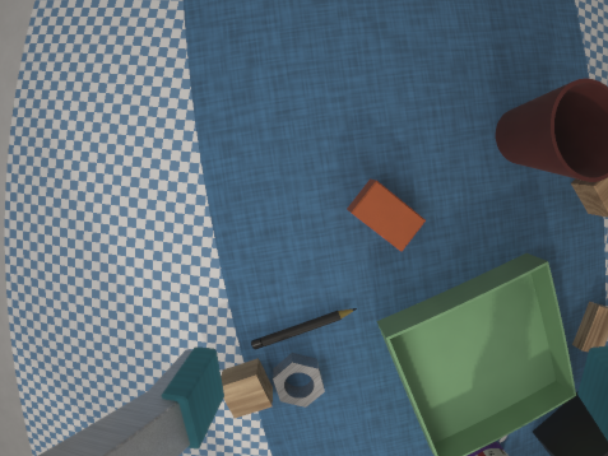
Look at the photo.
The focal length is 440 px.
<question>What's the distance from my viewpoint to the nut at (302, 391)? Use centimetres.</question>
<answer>Approx. 36.0 centimetres</answer>
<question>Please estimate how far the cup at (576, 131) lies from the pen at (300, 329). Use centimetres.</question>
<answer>Approx. 27.7 centimetres</answer>
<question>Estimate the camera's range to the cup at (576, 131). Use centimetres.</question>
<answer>Approx. 29.5 centimetres</answer>
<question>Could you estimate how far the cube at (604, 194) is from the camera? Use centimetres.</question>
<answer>Approx. 31.5 centimetres</answer>
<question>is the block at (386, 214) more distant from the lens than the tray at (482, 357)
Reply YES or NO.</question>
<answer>NO</answer>
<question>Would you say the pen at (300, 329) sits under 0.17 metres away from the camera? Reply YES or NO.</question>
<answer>NO</answer>
